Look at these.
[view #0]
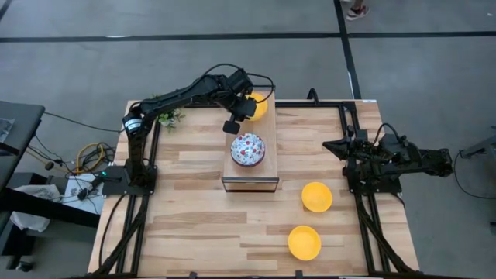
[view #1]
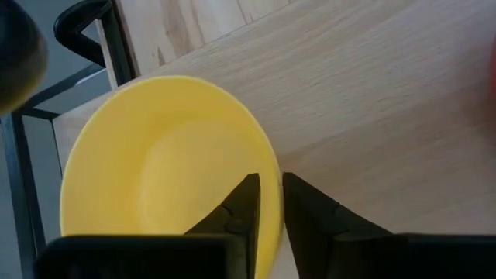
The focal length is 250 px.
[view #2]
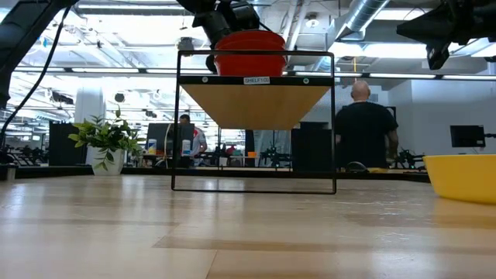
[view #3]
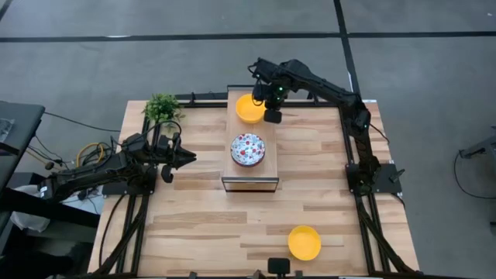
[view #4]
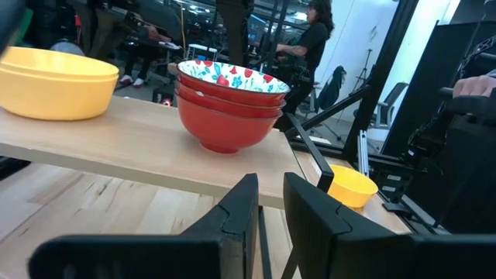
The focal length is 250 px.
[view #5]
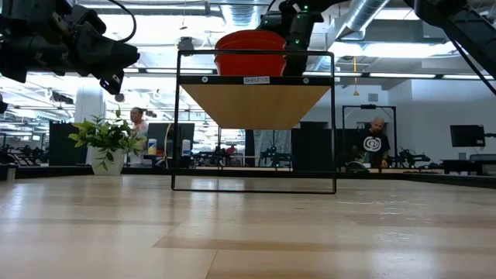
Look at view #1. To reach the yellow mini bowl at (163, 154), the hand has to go left.
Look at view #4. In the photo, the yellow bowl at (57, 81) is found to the left of the gripper.
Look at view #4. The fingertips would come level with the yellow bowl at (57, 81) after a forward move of 150 millimetres.
